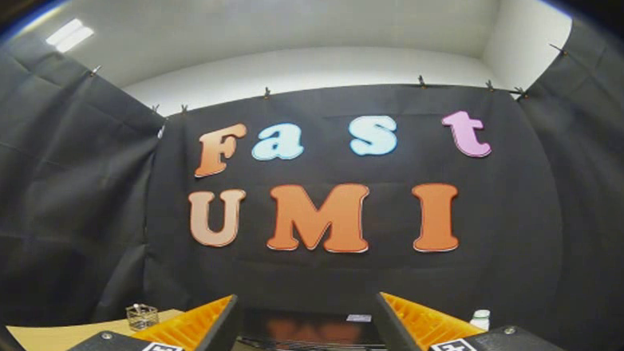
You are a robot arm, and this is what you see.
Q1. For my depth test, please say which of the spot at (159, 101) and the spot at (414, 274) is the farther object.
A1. the spot at (159, 101)

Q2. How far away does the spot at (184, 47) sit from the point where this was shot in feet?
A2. approximately 6.1 feet

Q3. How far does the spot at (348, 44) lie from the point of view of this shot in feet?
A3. approximately 6.6 feet

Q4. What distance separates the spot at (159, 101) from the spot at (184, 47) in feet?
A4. approximately 2.0 feet

